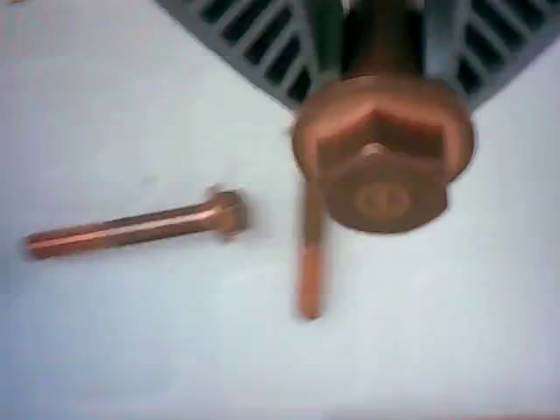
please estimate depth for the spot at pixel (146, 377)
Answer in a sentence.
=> The camera sees the spot at pixel (146, 377) at a depth of 26.3 cm.
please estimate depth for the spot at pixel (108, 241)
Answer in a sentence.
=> The camera sees the spot at pixel (108, 241) at a depth of 26.3 cm.
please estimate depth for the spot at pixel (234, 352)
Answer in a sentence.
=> The camera sees the spot at pixel (234, 352) at a depth of 26.7 cm.
